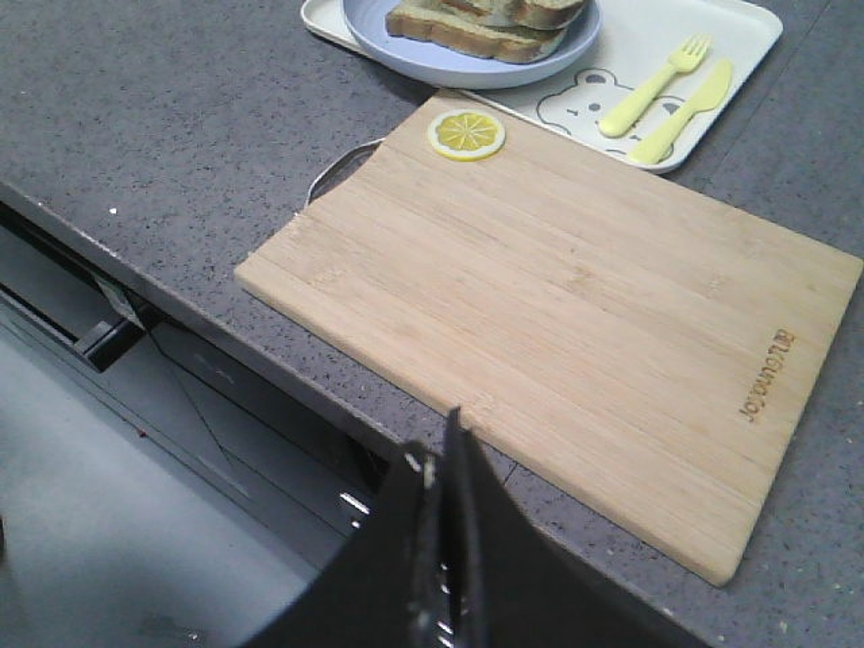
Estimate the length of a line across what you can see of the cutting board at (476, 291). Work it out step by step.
True span ≈ 32.8 cm
Edge pixels: (296, 216), (795, 425)
Span in the image = √((795 - 296)² + (425 - 216)²) = 541 px
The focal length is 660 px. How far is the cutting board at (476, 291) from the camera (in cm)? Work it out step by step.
Distance = focal length × true span / span in the image = 660 × 32.8 / 541 = 40.0 cm
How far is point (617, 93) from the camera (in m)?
0.556
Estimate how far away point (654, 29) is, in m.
0.612
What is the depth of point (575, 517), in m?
0.346
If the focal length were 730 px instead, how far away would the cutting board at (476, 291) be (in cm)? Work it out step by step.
Distance = focal length × true span / span in the image = 730 × 32.8 / 541 = 44.3 cm
